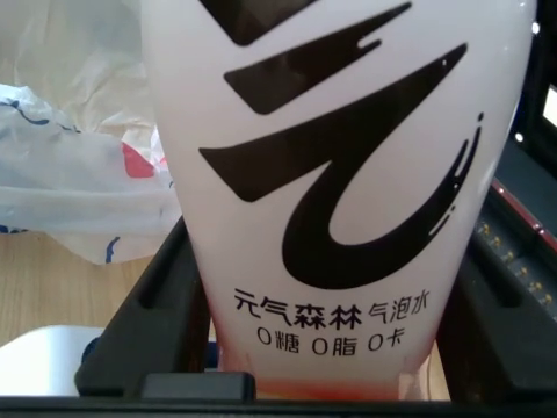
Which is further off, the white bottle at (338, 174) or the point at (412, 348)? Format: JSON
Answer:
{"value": "point at (412, 348)"}
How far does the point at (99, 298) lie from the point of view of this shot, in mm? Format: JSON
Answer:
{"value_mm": 223}
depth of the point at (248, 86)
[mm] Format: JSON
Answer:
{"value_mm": 55}
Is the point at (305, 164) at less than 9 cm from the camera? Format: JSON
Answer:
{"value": true}
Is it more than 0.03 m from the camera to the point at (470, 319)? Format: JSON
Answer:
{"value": true}
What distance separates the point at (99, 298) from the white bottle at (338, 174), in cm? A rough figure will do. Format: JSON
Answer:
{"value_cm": 21}
